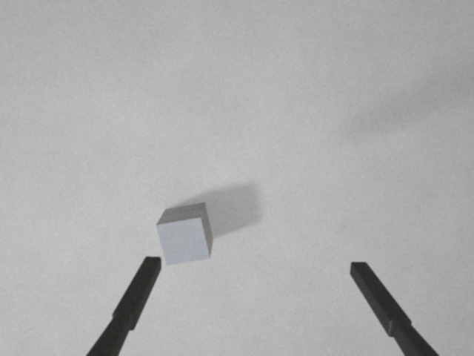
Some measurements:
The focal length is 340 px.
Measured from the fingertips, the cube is 75 millimeters away.
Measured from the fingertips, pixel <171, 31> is 155 millimeters away.
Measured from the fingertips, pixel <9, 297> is 224 millimeters away.
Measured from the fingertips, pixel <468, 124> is 183 millimeters away.
